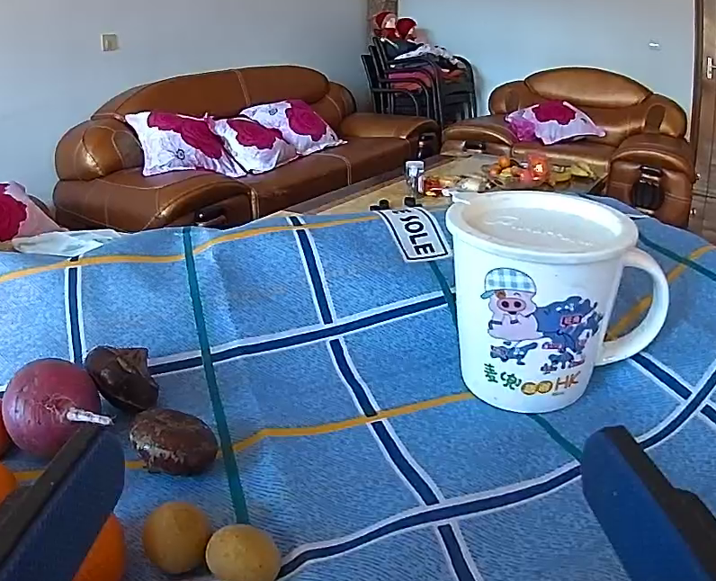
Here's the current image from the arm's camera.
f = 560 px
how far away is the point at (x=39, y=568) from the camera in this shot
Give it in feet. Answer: 0.2
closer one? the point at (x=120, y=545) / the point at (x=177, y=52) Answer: point at (x=120, y=545)
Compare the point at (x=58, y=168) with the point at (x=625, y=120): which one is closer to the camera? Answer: point at (x=58, y=168)
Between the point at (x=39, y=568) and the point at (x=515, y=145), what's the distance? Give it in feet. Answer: 10.8
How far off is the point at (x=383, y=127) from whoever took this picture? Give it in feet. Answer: 11.2
